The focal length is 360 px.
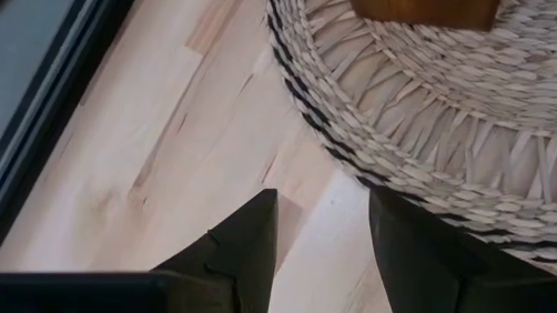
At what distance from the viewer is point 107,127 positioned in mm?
296

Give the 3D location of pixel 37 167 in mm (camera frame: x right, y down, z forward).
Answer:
(-205, 9, 312)

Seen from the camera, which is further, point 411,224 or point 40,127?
point 40,127

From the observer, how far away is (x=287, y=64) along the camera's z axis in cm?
23.8

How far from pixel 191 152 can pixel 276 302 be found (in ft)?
0.385

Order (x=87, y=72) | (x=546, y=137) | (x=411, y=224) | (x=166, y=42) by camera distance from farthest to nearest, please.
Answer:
1. (x=87, y=72)
2. (x=166, y=42)
3. (x=546, y=137)
4. (x=411, y=224)

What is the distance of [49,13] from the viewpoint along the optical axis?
0.995 feet

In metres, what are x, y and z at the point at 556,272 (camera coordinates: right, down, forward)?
(0.134, 0.056, 0.168)

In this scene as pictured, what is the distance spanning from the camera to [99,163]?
29.3 cm

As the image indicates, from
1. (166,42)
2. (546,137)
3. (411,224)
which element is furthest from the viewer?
(166,42)

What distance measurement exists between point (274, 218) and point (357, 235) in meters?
0.125

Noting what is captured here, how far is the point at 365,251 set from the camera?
0.206 meters

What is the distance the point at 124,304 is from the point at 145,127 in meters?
0.262

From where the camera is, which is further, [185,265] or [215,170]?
[215,170]

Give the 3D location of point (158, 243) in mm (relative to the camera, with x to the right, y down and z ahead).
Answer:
(-85, 62, 261)

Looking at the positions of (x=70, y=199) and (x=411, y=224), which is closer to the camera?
(x=411, y=224)

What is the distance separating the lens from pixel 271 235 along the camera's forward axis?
0.093 meters

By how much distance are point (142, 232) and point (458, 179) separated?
215mm

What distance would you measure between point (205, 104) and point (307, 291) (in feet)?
0.476

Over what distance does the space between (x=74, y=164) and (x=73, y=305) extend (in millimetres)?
304

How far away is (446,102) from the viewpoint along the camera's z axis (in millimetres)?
197

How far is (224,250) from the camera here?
0.069 meters

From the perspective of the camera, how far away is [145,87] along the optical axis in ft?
0.943
